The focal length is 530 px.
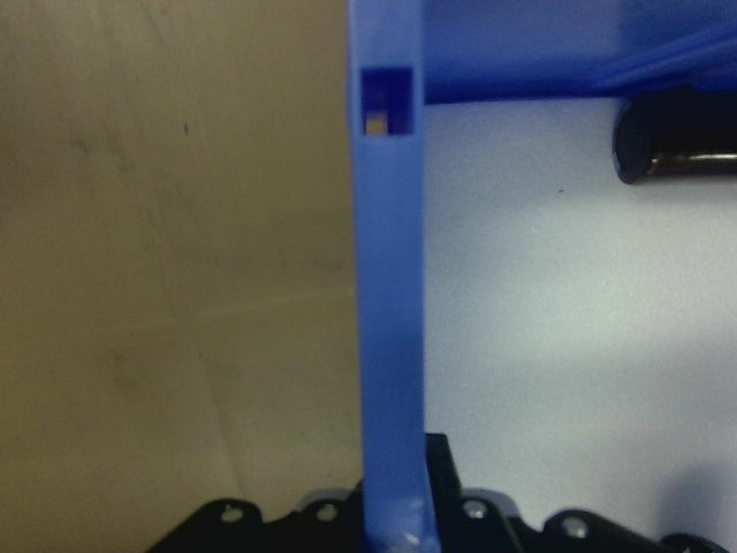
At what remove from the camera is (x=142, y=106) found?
301 mm

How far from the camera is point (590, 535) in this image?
0.335ft

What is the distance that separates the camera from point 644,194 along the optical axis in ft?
1.016

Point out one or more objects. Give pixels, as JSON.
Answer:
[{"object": "dark capacitor", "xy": [679, 139]}]

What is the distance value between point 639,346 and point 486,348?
9.7 cm

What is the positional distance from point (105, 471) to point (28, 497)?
0.061 metres

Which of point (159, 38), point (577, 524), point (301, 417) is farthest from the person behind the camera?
point (301, 417)

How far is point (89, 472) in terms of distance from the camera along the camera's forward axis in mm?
363

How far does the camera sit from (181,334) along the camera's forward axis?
0.337 meters

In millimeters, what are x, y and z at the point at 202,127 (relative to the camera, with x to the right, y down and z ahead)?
(-98, -85, 305)

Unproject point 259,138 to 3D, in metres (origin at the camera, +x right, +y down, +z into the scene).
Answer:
(-0.065, -0.079, 0.306)

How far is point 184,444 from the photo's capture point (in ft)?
1.174

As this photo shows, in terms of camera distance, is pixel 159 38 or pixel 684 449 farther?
pixel 684 449

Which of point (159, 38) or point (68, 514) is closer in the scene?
point (159, 38)

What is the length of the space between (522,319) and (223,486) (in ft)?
0.758

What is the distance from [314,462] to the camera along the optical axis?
36.1 cm

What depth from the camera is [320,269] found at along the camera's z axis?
0.326 metres

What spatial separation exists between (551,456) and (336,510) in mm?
282
